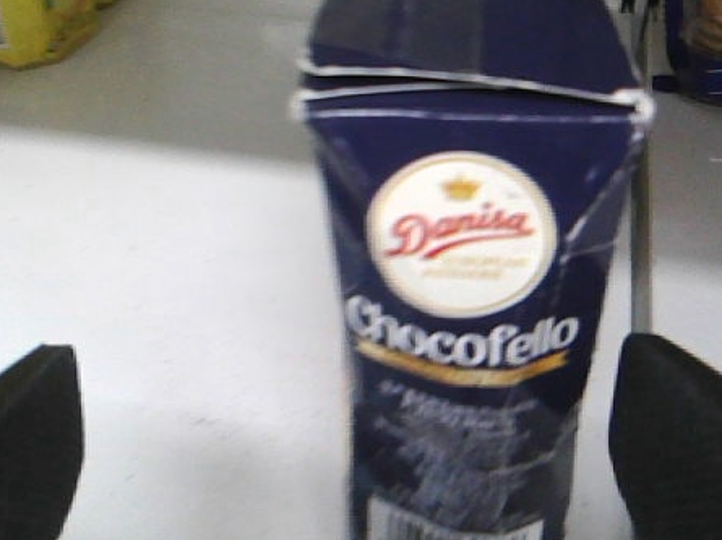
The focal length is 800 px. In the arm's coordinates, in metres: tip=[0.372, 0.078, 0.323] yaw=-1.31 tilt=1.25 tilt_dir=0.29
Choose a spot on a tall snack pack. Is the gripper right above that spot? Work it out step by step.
Tall snack pack: pixel (472, 102)
Going straight down, the gripper lands at: (356, 520)
Offset right in the picture: about 0.018 m
Offset up in the picture: about 0.008 m
Picture right, in the arm's axes = (cos(yaw), sin(yaw)) = (cos(-1.31), sin(-1.31)) = (0.258, -0.966)
Picture up, in the arm's axes = (-sin(yaw), cos(yaw)) = (0.966, 0.258)
Move = offset right * picture right + offset up * picture up = 0.018 * (0.258, -0.966) + 0.008 * (0.966, 0.258) = (0.012, -0.015) m
Goal = tip + move = (0.372, 0.078) + (0.012, -0.015) = (0.384, 0.063) m
Distance to move = sqrt(0.012^2 + (-0.015)^2) = 0.019 m
Lined up (within 0.02 m)? 0.019 < 0.02, so yes
